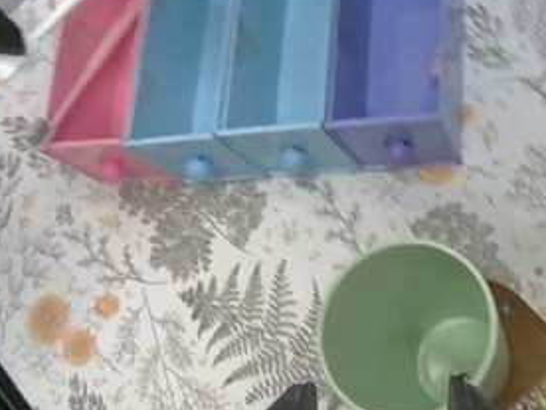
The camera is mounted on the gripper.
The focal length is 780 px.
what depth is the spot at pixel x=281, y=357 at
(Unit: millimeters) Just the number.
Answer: 545
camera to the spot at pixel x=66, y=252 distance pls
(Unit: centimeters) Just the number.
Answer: 65.9
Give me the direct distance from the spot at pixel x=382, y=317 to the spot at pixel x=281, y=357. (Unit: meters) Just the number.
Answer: 0.146
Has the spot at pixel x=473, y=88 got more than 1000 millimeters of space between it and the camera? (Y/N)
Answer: N
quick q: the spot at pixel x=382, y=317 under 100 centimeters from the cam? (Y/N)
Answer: Y
